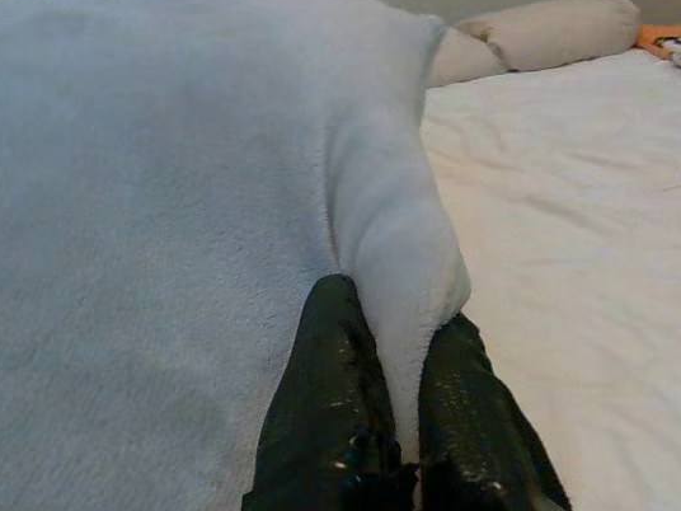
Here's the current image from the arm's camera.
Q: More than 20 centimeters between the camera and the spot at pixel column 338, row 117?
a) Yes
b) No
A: b
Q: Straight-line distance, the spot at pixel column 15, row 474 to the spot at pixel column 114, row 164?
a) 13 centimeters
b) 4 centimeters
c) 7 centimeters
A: c
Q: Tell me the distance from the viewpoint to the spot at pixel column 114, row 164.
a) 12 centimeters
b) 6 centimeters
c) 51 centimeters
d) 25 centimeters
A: a
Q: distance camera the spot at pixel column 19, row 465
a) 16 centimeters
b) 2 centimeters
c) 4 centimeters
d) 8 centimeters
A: d
